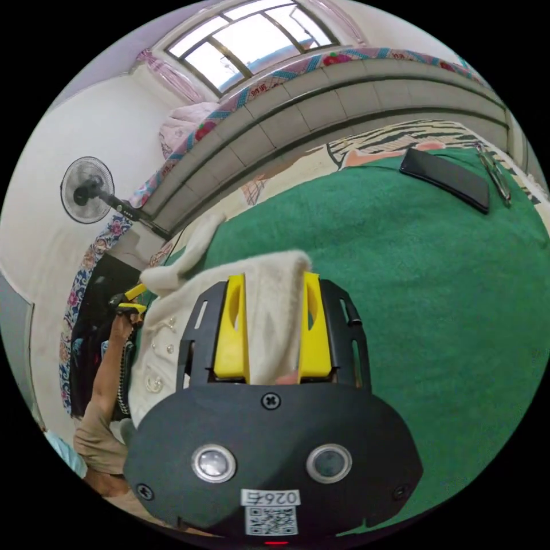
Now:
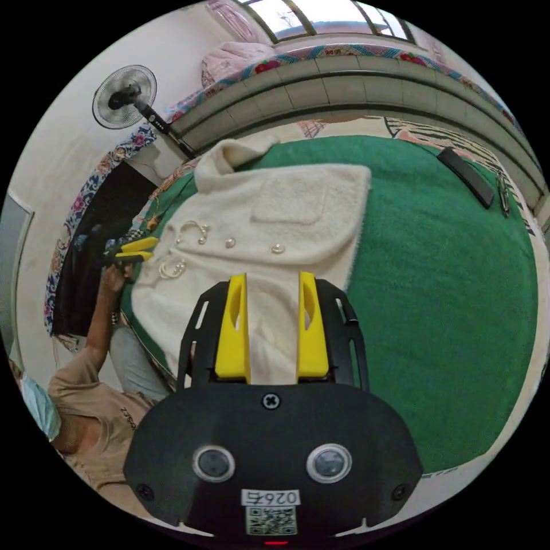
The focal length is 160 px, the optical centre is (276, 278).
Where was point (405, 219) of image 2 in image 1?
[367, 309]
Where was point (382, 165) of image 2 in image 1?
[328, 223]
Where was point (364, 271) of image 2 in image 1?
hidden
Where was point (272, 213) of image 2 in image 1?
hidden
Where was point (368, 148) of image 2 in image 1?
[307, 202]
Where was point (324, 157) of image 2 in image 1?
[260, 236]
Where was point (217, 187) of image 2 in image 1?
[174, 290]
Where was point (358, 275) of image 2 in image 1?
hidden
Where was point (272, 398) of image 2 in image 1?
on the gripper
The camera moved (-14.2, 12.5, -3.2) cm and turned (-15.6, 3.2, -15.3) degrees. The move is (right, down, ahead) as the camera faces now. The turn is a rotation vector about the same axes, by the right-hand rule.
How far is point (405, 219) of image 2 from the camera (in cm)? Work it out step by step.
Same point in image 1: (367, 309)
Lens distortion: too large to triangulate
Depth ≈ 22.8 cm
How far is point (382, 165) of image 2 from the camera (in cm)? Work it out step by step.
Same point in image 1: (328, 223)
Lens distortion: too large to triangulate
Depth ≈ 27.2 cm
